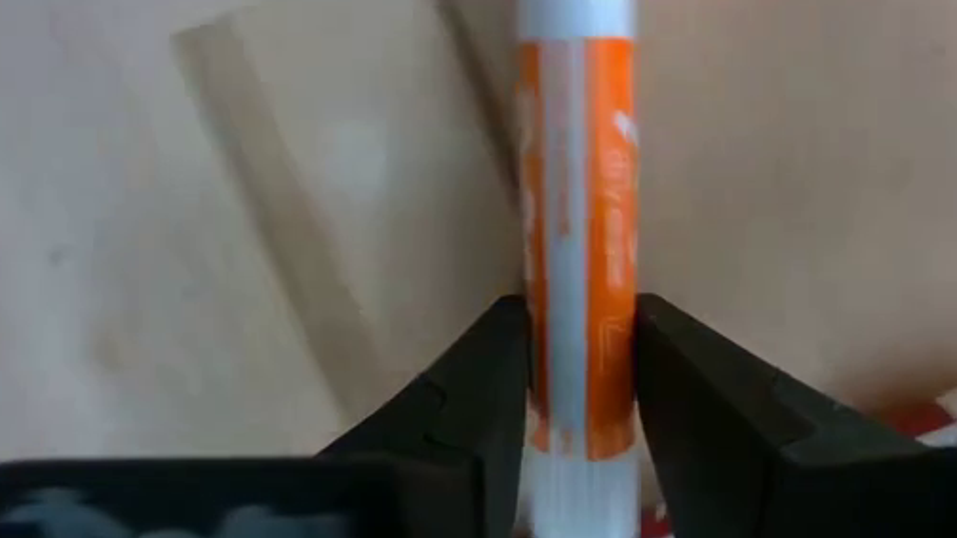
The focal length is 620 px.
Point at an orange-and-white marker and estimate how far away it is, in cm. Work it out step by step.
Position in the image: (577, 227)
Opposite edges: (524, 223), (636, 223)
Apparent span = 636 − 524 = 112 px
True span ≈ 1.7 cm
Depth = focal length × true span / apparent span = 620 × 1.7 / 112 = 9.4 cm
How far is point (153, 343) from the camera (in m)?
0.109
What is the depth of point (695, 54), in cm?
10.3
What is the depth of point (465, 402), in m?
0.069
